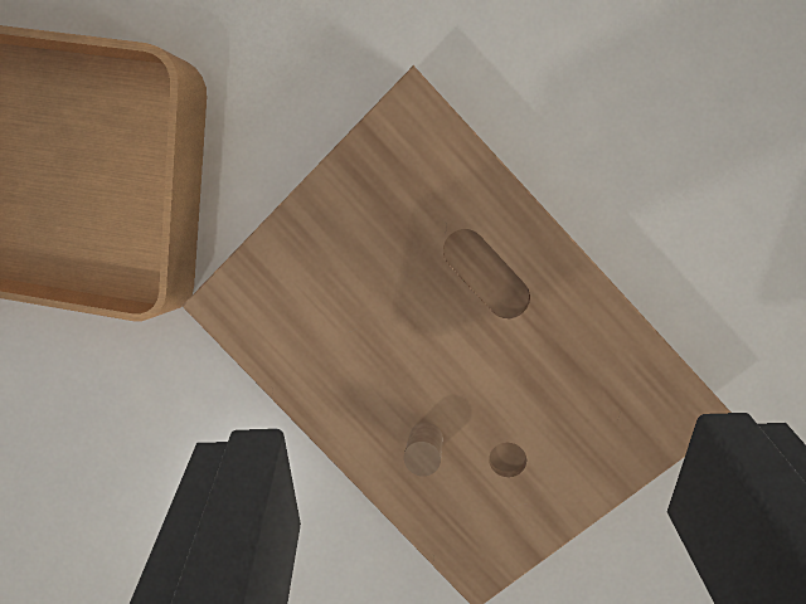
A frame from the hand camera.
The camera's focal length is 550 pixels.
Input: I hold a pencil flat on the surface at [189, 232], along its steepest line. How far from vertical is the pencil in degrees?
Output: 0°
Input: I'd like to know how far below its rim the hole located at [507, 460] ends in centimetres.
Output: 0.3cm
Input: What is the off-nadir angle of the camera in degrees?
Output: 12°
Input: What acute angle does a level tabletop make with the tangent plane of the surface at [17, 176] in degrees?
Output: 0°
